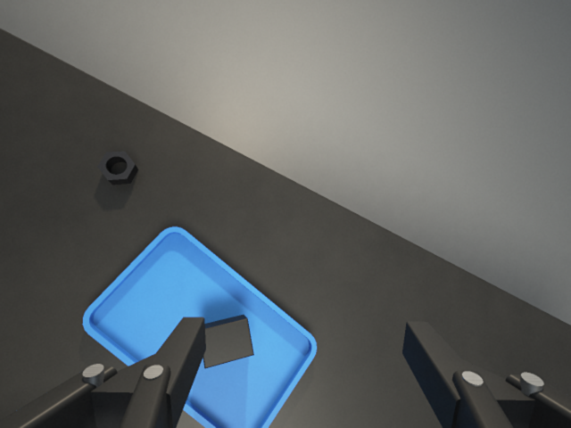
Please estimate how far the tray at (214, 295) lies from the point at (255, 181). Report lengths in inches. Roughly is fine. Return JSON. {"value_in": 5}
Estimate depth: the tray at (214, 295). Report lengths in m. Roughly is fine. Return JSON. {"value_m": 0.27}
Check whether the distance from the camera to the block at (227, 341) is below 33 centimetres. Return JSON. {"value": true}
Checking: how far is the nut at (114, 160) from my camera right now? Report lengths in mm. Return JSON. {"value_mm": 270}
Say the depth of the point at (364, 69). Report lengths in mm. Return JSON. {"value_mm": 1152}
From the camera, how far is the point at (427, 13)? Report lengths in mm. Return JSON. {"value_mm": 1293}
